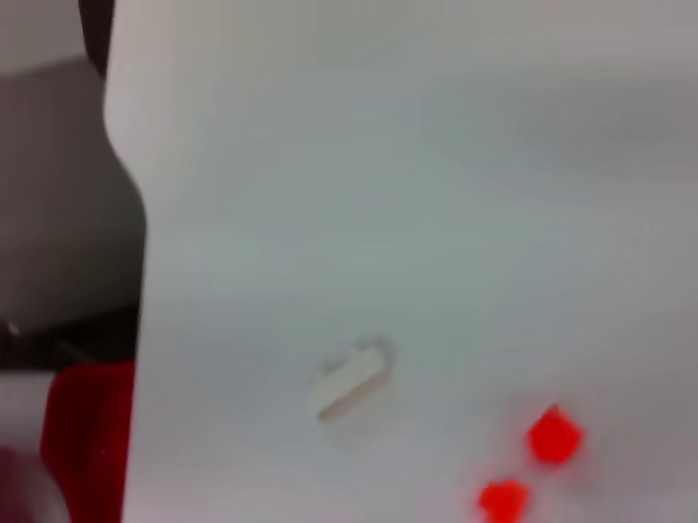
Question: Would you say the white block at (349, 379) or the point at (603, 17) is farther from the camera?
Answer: the point at (603, 17)

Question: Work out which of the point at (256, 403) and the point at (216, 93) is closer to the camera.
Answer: the point at (256, 403)

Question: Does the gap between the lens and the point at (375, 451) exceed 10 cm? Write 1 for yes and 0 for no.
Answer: 1

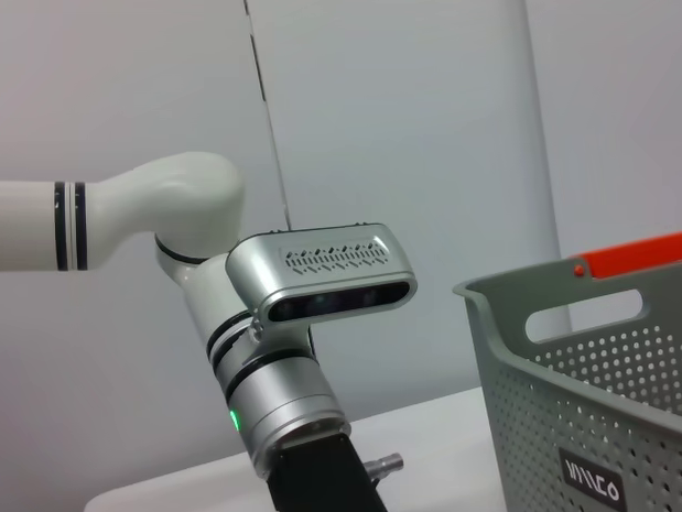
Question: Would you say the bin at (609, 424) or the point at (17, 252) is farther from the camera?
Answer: the point at (17, 252)

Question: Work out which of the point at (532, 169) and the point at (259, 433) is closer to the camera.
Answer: the point at (259, 433)

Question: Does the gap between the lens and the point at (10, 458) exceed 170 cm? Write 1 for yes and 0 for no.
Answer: 0

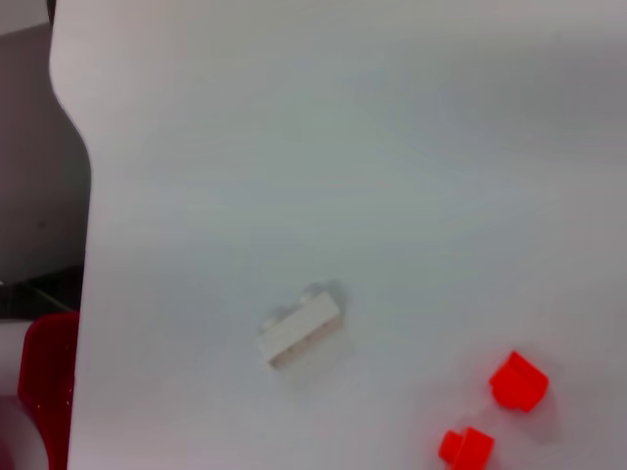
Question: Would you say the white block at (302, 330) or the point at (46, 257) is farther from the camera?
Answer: the point at (46, 257)

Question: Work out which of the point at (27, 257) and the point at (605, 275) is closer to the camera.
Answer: the point at (605, 275)

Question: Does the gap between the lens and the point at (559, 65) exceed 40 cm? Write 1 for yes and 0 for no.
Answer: 0

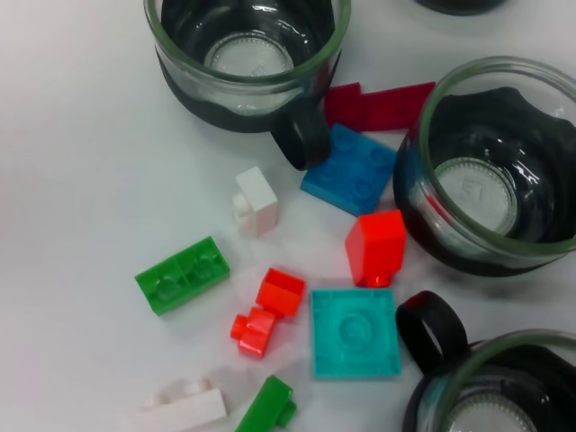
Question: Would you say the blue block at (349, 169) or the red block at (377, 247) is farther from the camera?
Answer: the blue block

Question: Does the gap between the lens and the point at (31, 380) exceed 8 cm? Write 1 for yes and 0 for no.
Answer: 1

